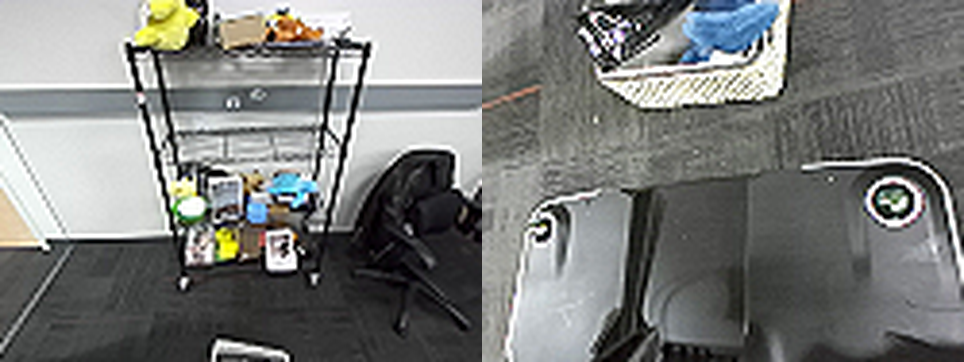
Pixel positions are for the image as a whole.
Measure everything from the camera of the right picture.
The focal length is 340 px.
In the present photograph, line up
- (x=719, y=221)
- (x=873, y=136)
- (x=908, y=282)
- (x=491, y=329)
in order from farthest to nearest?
1. (x=491, y=329)
2. (x=873, y=136)
3. (x=719, y=221)
4. (x=908, y=282)

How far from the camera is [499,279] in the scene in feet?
3.230

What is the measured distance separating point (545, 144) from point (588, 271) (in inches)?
25.13

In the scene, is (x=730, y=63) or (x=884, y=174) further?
(x=730, y=63)

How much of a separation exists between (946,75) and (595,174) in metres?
0.831

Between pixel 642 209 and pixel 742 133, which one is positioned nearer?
pixel 642 209

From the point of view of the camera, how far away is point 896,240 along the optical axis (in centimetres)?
37.1

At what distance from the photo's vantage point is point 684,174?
0.808m

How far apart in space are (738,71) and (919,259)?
436mm

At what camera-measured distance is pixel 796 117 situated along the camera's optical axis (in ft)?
2.399

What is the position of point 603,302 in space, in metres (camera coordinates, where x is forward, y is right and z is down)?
(0.491, -0.177, 0.180)

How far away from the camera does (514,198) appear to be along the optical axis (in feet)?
3.325

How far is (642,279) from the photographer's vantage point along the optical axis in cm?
50.4

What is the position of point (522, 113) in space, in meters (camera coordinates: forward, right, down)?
(1.062, -0.646, -0.218)

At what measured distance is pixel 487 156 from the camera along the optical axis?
1093 millimetres

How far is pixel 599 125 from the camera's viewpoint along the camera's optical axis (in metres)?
0.932

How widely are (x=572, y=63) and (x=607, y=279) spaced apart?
773 mm

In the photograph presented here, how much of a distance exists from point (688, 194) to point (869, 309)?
29.1cm

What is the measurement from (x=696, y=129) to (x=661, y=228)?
35.8 centimetres

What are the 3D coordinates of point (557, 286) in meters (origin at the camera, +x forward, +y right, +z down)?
(0.529, -0.266, 0.170)

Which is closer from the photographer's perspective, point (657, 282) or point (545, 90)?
point (657, 282)

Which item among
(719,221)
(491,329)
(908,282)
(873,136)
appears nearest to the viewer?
(908,282)

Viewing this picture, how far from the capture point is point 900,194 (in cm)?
38.3
